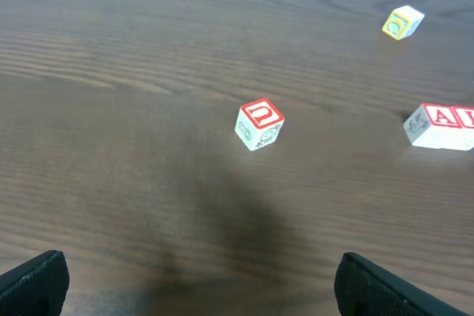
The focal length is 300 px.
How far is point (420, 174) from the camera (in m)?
0.272
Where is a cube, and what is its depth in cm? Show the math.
Location: (433, 126)
Edge pixels: (437, 147), (440, 105)
Size in the image = sqrt((440 - 437)^2 + (147 - 105)^2) = 42 px
Actual size: about 4.1 cm
Distance = focal length * actual size / size in the image = 300 * 4.1 / 42 = 29.3 cm
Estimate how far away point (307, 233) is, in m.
0.230
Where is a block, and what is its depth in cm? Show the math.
Location: (260, 118)
Edge pixels: (244, 105), (273, 141)
Size in the image = sqrt((273 - 244)^2 + (141 - 105)^2) = 46 px
Actual size: about 4.3 cm
Distance = focal length * actual size / size in the image = 300 * 4.3 / 46 = 28.0 cm
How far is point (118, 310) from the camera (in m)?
0.190
